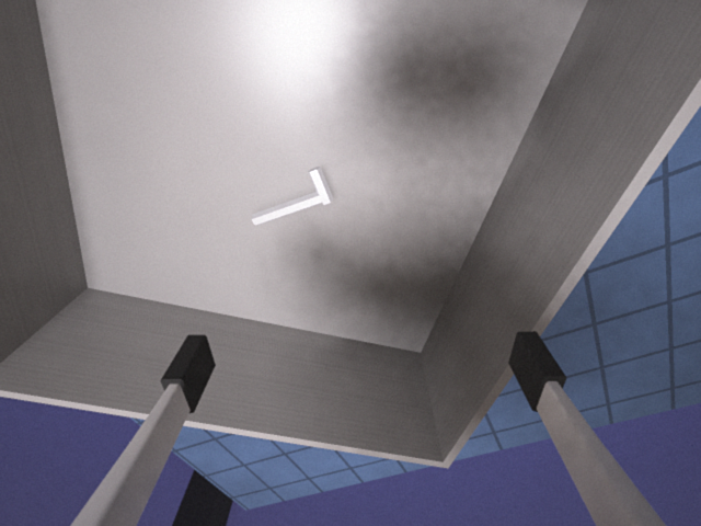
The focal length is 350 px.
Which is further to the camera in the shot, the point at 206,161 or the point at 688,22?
the point at 206,161

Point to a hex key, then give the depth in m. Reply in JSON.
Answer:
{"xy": [300, 202], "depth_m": 0.188}

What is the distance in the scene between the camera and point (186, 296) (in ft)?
0.753

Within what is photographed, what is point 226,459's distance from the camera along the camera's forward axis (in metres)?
0.332

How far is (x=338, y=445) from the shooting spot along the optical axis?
0.178 meters

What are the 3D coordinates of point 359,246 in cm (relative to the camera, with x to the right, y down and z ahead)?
(0.6, -1.0, 20.8)

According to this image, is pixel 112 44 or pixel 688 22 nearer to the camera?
pixel 688 22

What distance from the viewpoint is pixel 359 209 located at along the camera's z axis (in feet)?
0.643

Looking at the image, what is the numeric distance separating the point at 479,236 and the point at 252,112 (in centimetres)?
13.7

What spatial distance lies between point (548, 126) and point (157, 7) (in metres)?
0.177

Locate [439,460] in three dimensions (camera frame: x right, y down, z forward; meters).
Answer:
(0.047, 0.104, 0.184)

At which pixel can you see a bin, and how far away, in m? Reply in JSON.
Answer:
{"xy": [357, 285], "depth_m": 0.222}

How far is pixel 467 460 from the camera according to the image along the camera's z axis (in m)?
1.915

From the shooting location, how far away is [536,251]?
0.144m

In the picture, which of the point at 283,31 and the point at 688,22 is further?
the point at 283,31

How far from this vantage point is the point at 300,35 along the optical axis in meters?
0.154

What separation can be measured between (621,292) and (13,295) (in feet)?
1.122

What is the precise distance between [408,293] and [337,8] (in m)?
0.154

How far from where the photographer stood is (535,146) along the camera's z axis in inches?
6.37
